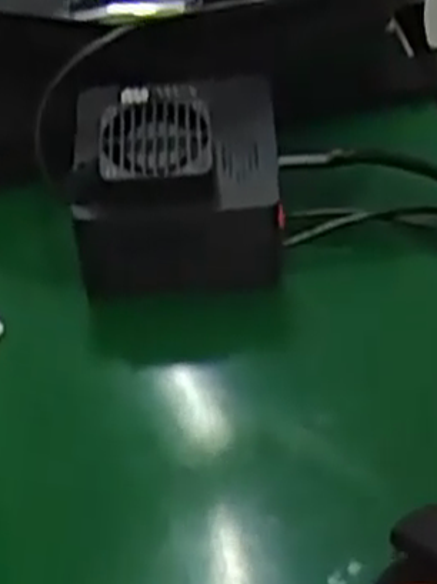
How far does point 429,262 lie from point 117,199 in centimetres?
13.1

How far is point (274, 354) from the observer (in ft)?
1.42

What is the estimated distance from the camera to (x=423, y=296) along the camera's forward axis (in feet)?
1.41

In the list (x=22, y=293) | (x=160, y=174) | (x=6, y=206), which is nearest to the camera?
(x=160, y=174)

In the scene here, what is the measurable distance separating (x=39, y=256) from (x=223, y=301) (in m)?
0.11

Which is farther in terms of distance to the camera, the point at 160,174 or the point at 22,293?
the point at 22,293

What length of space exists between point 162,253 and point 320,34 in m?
0.13

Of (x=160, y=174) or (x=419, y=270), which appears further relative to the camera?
(x=419, y=270)

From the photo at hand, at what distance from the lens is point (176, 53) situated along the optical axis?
446mm

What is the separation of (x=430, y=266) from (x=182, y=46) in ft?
0.44

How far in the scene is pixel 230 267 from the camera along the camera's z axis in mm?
410

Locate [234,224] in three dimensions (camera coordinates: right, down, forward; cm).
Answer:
(0.6, -2.4, 39.2)

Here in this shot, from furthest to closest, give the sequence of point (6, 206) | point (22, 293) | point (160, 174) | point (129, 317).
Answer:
point (22, 293)
point (6, 206)
point (129, 317)
point (160, 174)

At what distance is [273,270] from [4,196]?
5.15 inches

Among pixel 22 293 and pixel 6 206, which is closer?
pixel 6 206

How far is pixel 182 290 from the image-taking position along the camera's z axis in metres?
0.42

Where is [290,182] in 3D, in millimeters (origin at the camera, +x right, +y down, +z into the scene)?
(29, -44, 436)

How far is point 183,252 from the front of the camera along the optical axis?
1.316 feet

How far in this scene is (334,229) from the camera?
0.43m

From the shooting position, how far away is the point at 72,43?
16.14 inches

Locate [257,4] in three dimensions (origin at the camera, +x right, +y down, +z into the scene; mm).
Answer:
(15, -111, 421)

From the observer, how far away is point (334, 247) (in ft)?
1.41
